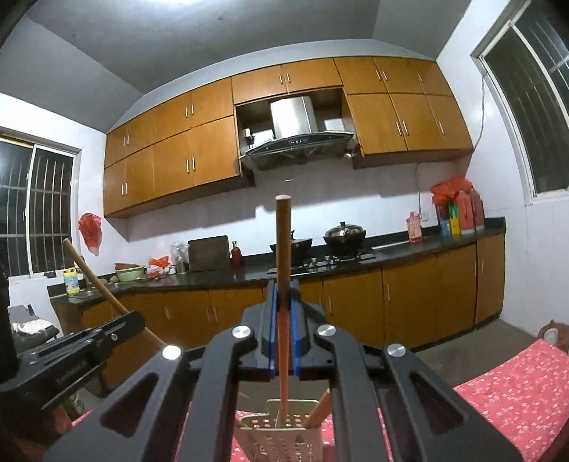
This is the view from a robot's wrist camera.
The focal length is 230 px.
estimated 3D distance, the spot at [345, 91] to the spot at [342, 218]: 1.09 metres.
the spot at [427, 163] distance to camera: 1.79 metres.
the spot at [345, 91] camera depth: 1.53 metres.
